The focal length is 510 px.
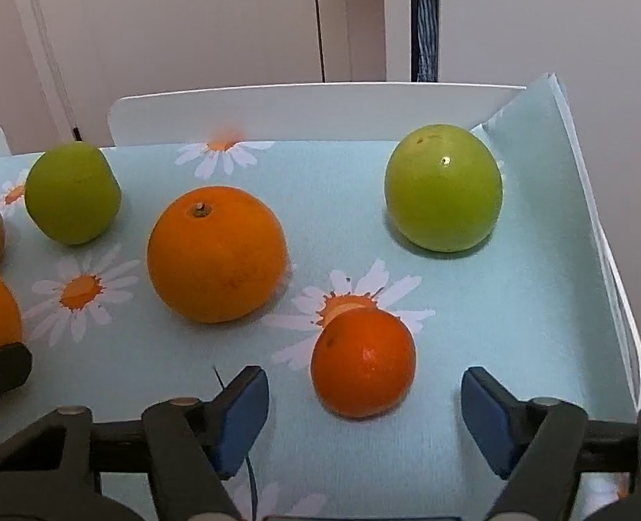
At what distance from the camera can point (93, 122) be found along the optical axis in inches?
53.31

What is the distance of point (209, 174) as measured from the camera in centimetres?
29.1

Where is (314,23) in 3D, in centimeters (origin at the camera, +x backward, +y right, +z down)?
(-108.2, -1.9, -53.7)

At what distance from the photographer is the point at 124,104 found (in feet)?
0.999

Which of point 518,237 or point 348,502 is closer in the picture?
point 348,502

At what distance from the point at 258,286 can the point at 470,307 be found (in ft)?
0.280

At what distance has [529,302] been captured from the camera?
0.197 m

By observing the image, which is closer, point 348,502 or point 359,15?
point 348,502

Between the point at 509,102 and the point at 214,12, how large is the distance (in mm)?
1033

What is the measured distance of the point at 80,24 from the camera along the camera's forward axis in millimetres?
1140

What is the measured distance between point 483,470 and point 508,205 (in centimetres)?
13.2

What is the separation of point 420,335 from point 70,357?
150 mm

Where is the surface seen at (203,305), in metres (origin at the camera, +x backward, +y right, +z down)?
(-0.194, -0.045, 0.017)

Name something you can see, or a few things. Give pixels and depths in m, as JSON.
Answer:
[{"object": "daisy tablecloth", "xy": [527, 308], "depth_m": 0.196}, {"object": "small tangerine", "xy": [363, 361], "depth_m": 0.156}]

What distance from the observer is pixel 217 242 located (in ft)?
0.621

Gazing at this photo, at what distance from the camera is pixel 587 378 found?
0.528ft

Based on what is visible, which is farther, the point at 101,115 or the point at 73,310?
the point at 101,115

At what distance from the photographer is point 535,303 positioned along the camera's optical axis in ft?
0.640
